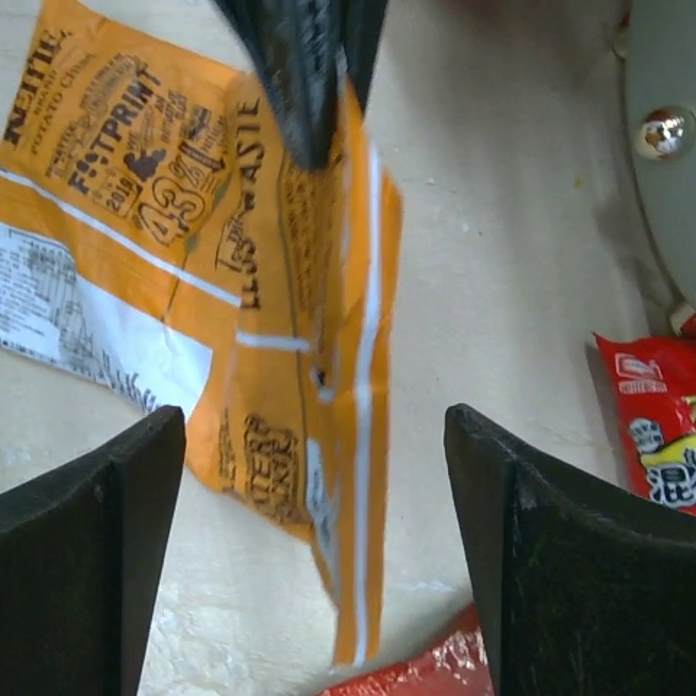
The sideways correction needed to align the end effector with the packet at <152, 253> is 70 mm to the left.
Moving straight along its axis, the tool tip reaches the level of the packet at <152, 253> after 106 mm.
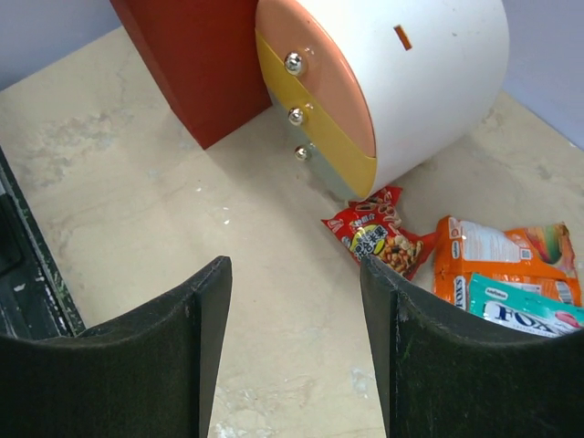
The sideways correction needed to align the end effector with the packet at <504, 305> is 235 mm to the right.
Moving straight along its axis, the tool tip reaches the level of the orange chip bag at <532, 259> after 149 mm.
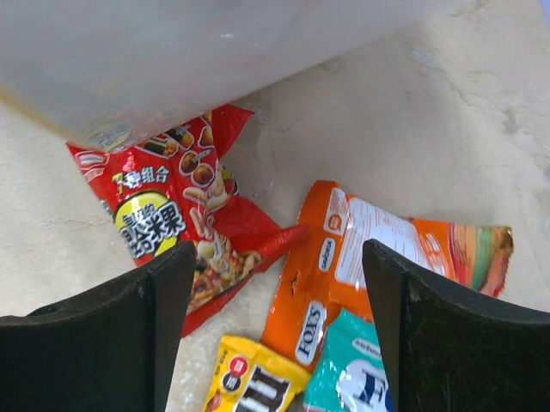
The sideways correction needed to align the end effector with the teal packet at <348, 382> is 44 mm to the right.
